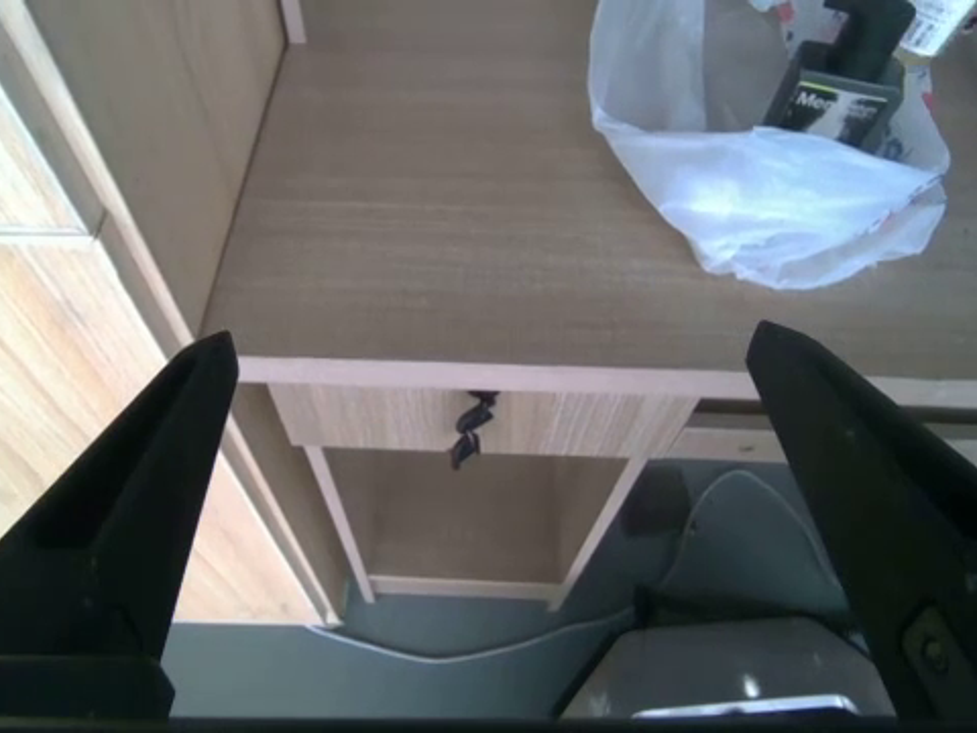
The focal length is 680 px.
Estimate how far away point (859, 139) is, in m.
0.401
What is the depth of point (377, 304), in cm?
41.3
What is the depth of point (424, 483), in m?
0.984
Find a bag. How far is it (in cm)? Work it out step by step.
Position in the image: (796, 210)
Edge pixels: (609, 144), (943, 144)
Size in pixels = 943 - 609 = 334 px
Real size: about 19.8 cm
Depth = focal length * real size / size in pixels = 680 * 19.8 / 334 = 40.3 cm
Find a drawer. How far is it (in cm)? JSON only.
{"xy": [552, 424], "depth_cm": 47.3}
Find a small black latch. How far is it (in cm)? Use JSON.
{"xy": [479, 416], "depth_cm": 42.2}
